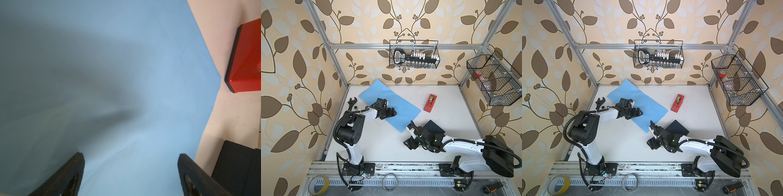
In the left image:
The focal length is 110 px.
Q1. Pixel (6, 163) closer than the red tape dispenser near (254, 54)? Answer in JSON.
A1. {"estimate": true}

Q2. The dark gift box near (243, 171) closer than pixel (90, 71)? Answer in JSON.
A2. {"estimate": false}

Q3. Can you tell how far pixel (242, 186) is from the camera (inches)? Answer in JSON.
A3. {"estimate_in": 8.4}

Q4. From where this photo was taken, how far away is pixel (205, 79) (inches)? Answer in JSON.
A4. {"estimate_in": 8.1}

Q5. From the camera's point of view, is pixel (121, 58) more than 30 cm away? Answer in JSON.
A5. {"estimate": false}

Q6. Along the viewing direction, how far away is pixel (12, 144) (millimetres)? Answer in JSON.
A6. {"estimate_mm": 78}

